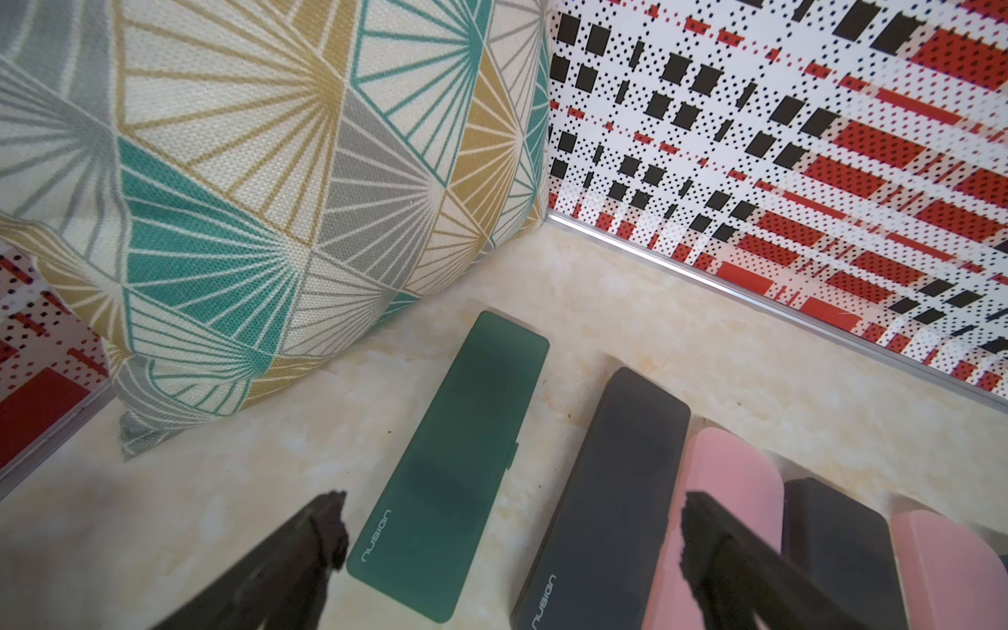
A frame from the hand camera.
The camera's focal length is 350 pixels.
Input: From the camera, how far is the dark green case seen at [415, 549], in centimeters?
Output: 21.3 centimeters or so.
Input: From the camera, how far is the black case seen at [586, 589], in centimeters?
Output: 21.6 centimeters or so.
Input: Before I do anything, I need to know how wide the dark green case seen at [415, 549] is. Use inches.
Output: It measures about 2.6 inches.
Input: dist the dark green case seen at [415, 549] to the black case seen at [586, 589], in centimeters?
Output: They're about 10.6 centimeters apart.
